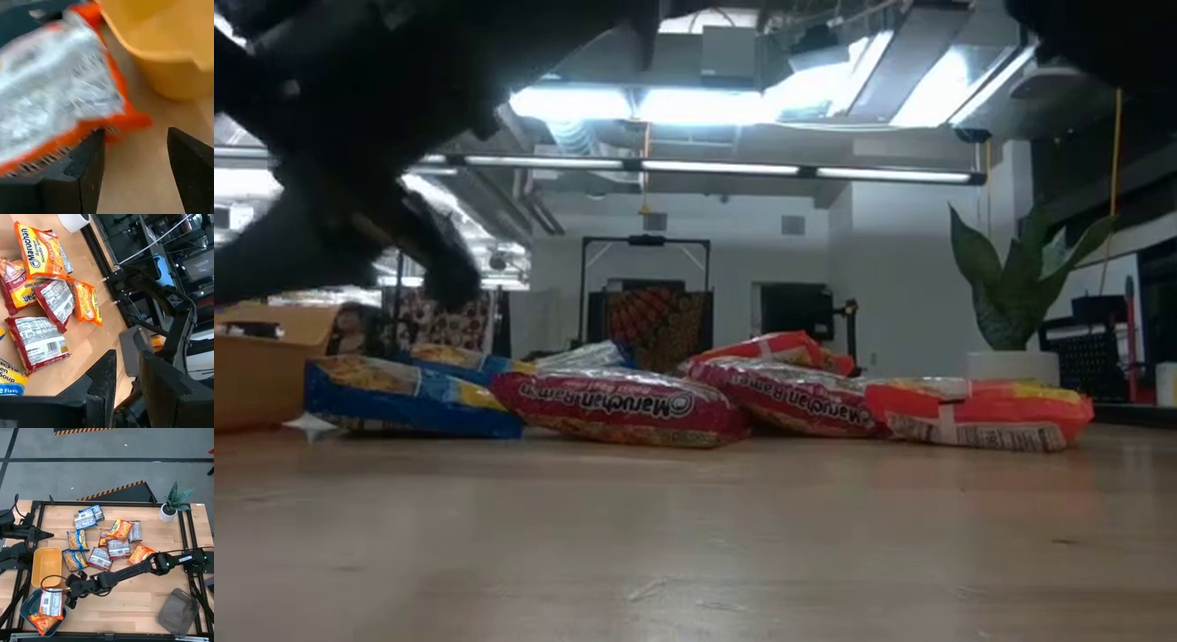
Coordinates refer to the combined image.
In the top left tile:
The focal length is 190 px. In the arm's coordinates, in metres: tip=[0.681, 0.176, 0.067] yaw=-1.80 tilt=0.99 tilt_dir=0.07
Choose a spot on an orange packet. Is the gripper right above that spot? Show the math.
Orange packet: at (40, 94)
Spot straight below the gripper: (160, 167)
Gap right in the image ≈ -0.057 m
Gap up in the image ≈ 0.032 m
Image right, in the arm's axes = (cos(yaw), sin(yaw)) = (cos(-1.80), sin(-1.80)) = (-0.227, -0.974)
Image up, in the arm's axes = (-sin(yaw), cos(yaw)) = (0.974, -0.227)
Move = gap right × image right + gap up × image up = -0.057 × (-0.227, -0.974) + 0.032 × (0.974, -0.227) = (0.044, 0.048) m
Target = tip + move = (0.681, 0.176) + (0.044, 0.048) = (0.725, 0.224) m
Distance to move = √(0.044² + 0.048²) = 0.065 m
Lined up (within 0.02 m)? 0.065 ≥ 0.02, so no
